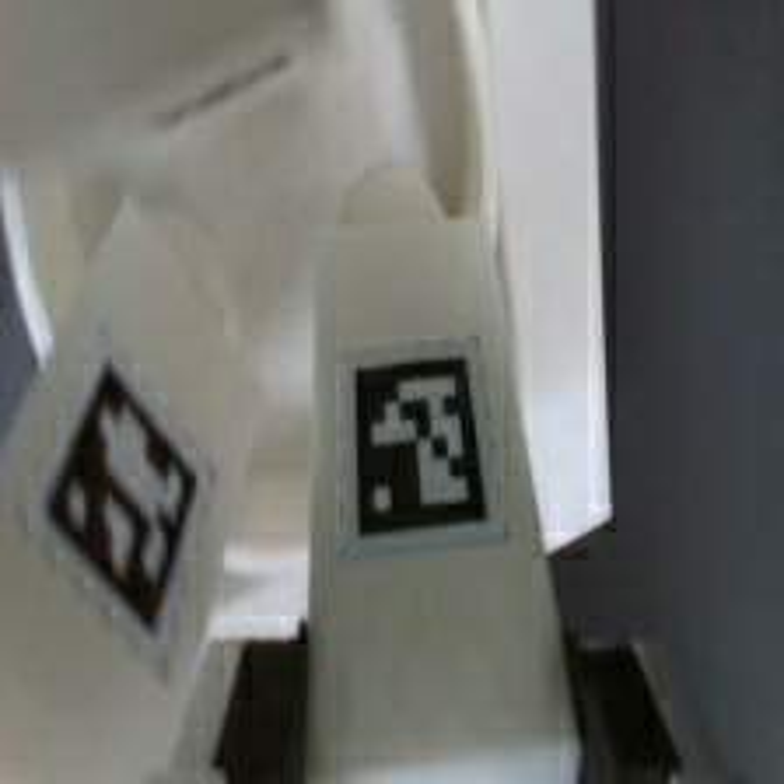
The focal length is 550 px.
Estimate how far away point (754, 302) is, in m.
0.17
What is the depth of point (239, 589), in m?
0.15
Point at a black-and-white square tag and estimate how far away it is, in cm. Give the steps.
Position in the image: (117, 495)
Opposite edges: (39, 474), (201, 517)
Apparent size = sqrt((201 - 39)^2 + (517 - 474)^2) = 168 px
True size ≈ 2.9 cm
Distance from the camera = focal length * true size / apparent size = 550 * 2.9 / 168 = 9.5 cm
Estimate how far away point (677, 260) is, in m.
0.16
